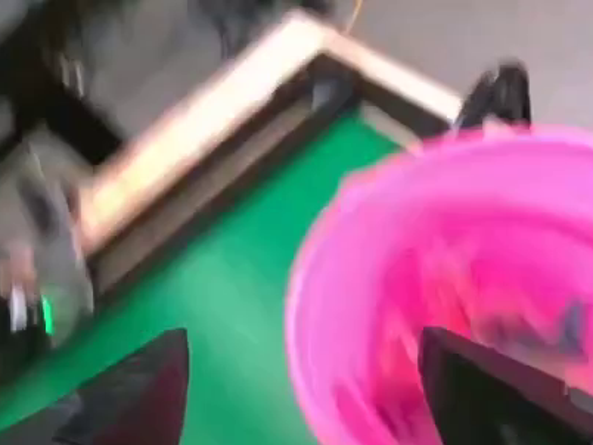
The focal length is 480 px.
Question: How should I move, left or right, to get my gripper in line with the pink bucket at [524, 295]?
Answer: Right, as far as I can tell.

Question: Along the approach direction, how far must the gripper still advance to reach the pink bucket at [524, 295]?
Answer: Looks like 11.9 cm.

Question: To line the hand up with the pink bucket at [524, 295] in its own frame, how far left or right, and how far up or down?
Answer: Go 11.6 cm to the right and 4.0 cm down.

